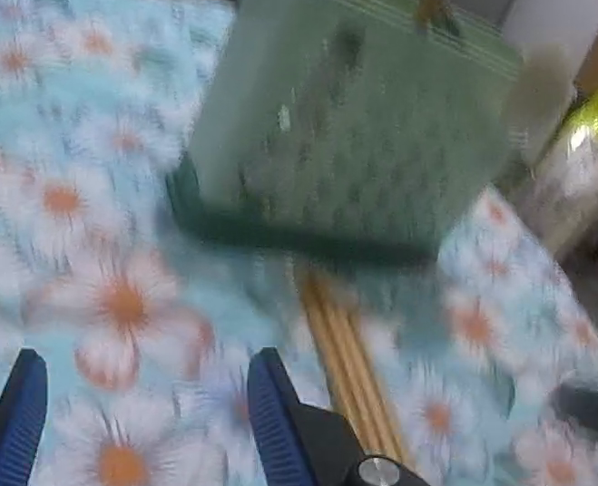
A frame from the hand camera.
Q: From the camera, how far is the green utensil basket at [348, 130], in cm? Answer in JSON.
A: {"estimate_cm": 24.6}
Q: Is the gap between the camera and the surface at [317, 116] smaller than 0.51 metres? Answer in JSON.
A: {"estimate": true}
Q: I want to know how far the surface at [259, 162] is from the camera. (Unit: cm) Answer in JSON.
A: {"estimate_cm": 25.0}
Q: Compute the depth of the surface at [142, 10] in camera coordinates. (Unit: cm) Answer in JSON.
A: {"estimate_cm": 41.0}
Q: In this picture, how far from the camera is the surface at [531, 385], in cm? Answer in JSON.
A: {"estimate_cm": 30.8}
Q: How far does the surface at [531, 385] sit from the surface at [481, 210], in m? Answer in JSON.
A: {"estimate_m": 0.157}
